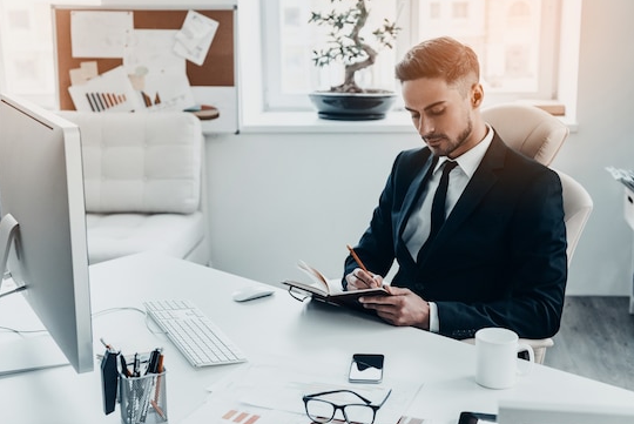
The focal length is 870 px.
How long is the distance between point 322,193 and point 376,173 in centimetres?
25

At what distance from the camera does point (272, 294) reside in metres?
2.02

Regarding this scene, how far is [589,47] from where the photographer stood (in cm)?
354

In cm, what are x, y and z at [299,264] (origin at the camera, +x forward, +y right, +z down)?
(206, -4, 13)

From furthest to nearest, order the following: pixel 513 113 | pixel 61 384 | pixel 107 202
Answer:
pixel 107 202 → pixel 513 113 → pixel 61 384

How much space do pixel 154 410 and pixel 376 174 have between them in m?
2.40

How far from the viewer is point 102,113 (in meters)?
3.67

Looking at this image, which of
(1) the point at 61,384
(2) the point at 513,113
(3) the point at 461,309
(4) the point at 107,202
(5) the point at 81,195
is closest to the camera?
(5) the point at 81,195

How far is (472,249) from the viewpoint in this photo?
2.03 m

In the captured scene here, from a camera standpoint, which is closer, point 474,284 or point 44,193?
point 44,193

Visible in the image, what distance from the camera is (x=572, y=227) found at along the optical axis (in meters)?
2.01

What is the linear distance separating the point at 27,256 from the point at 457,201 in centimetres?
100

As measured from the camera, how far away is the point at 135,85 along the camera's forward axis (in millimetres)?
3734

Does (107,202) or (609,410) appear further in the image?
(107,202)

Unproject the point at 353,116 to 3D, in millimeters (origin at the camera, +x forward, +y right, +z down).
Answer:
(3740, 159, -409)

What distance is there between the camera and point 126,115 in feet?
12.0

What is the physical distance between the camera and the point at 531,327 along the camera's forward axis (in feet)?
6.26

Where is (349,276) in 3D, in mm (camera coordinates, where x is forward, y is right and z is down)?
(2042, 76, 152)

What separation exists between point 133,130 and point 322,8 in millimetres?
1044

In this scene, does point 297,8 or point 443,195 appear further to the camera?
point 297,8

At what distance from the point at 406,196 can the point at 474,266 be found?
0.96 feet

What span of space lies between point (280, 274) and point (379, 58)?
109 cm

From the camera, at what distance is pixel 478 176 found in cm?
204
